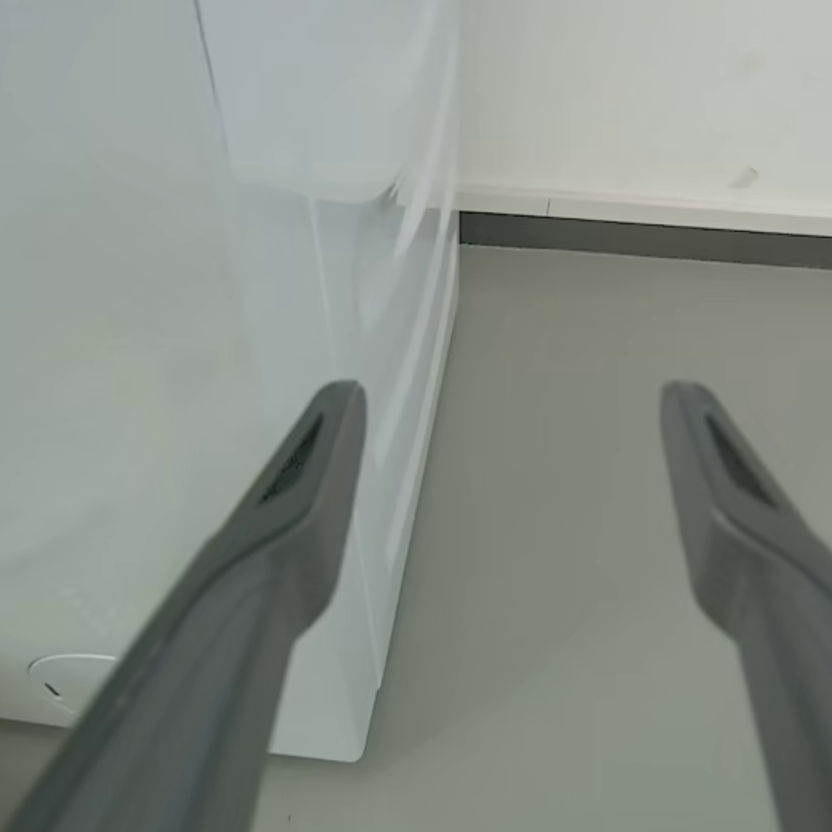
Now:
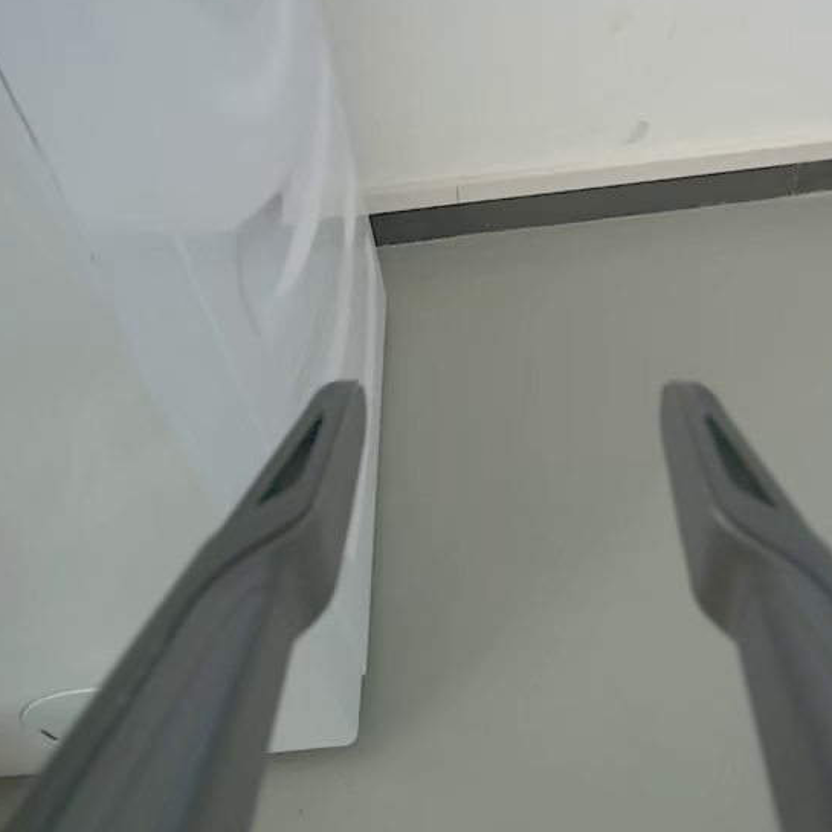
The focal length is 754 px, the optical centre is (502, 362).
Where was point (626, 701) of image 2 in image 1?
[645, 774]
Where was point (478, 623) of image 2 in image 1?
[502, 656]
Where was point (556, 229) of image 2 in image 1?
[641, 261]
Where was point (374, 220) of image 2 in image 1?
[462, 217]
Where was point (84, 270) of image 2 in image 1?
[223, 234]
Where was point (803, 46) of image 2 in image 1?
out of view
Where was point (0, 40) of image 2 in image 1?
out of view
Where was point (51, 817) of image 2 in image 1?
on the gripper
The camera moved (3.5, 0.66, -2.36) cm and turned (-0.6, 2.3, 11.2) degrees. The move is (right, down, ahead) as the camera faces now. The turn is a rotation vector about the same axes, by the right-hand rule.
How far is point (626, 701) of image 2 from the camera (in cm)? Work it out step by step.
In image 1: (645, 774)
Lens distortion: small
Without the rotation = (645, 774) rotated by (0.6, -2.3, -11.2) degrees = (689, 728)
Shift in x = 689 - 626 = 63 px
Pixels from centre = 689 - 502 = 187 px
Depth = (focal length * move right - pixels from centre * move ahead) / shift = (754 * 3.5 - 187 * (-2.36)) / 63 = (2639 - (-441.32)) / 63 = 3080.32 / 63 = 48.9 cm
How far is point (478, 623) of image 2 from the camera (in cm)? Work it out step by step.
In image 1: (502, 656)
Lens distortion: small
Without the rotation = (502, 656) rotated by (0.6, -2.3, -11.2) degrees = (528, 644)
Shift in x = 528 - 478 = 50 px
Pixels from centre = 528 - 502 = 26 px
Depth = (focal length * move right - pixels from centre * move ahead) / shift = (754 * 3.5 - 26 * (-2.36)) / 50 = (2639 - (-61.36)) / 50 = 2700.36 / 50 = 54.0 cm
